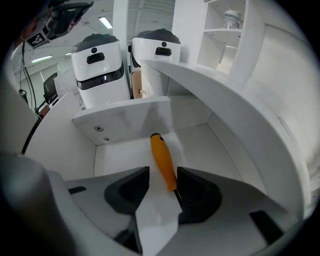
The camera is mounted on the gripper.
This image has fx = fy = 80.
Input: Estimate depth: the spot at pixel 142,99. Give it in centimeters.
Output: 10.7
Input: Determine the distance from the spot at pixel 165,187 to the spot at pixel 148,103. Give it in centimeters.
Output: 13.8
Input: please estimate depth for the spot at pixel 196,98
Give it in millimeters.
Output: 132
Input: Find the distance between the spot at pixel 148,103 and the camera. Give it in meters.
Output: 0.108
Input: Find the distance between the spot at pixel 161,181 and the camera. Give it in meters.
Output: 0.115
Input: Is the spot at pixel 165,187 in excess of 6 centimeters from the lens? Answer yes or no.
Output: yes
